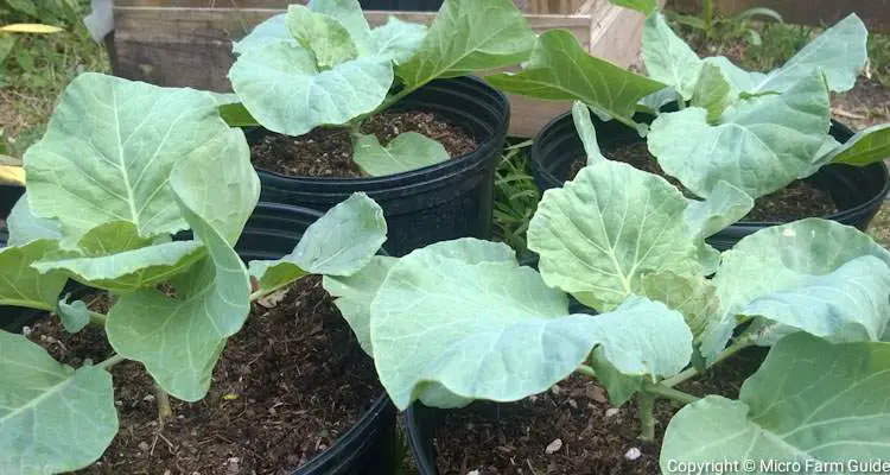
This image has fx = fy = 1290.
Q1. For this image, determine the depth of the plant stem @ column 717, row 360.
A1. 35.8 in.

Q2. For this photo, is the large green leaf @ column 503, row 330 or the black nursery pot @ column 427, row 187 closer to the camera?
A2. The large green leaf.

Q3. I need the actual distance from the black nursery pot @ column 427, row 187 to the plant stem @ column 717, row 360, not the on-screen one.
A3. 16.1 in.

